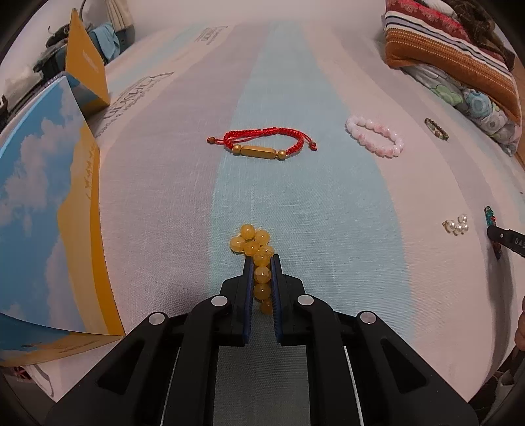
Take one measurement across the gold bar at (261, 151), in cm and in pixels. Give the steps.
Real size: about 3.0 cm
Opposite edges: (241, 149), (276, 154)
Size in pixels = sqrt((276 - 241)^2 + (154 - 149)^2) = 35 px
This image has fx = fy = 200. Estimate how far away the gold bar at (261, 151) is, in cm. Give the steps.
Distance from the camera = focal length * real size / size in pixels = 200 * 3.0 / 35 = 17.1 cm
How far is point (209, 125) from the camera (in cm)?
19.9
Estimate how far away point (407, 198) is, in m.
0.15
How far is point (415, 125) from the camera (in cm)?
23.7
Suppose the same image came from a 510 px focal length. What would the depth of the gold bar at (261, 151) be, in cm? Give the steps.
Distance from the camera = focal length * real size / size in pixels = 510 * 3.0 / 35 = 43.7 cm
